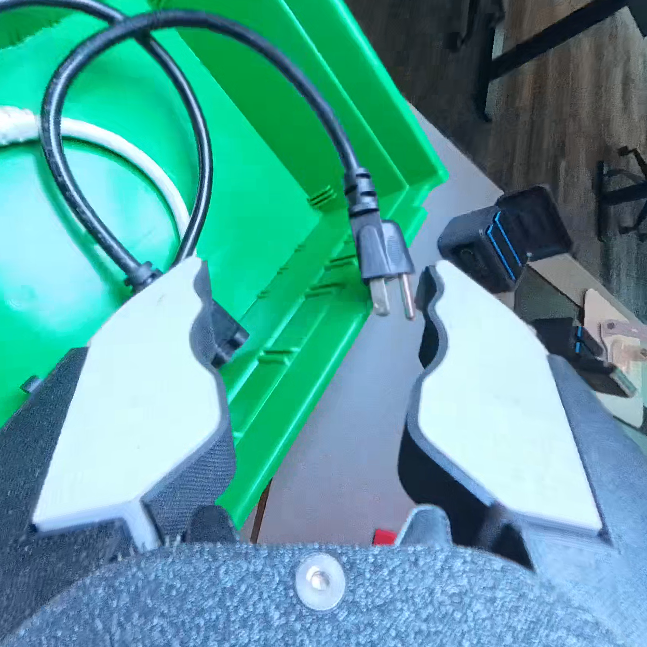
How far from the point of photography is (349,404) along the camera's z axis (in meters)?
0.32

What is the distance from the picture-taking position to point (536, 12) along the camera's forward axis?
224.1cm

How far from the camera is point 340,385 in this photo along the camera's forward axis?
318 mm

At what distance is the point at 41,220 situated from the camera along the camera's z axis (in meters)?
0.20

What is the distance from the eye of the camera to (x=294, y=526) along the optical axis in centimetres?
28.7

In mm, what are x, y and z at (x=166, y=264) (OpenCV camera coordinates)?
(-92, -36, 241)

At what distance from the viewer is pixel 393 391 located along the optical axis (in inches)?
13.93

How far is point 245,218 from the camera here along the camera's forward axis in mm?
273

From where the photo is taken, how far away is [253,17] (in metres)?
0.22

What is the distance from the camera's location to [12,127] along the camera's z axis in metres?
0.18

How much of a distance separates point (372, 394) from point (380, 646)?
29.3 centimetres

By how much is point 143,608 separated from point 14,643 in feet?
0.04

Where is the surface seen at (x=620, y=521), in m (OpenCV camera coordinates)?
(0.042, 0.028, 0.062)

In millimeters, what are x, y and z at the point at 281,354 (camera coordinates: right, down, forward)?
(-21, 14, 208)
